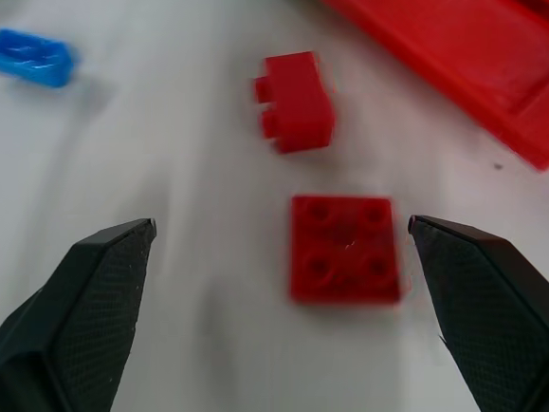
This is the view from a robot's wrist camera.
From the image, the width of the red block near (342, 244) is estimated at 3.0 cm.
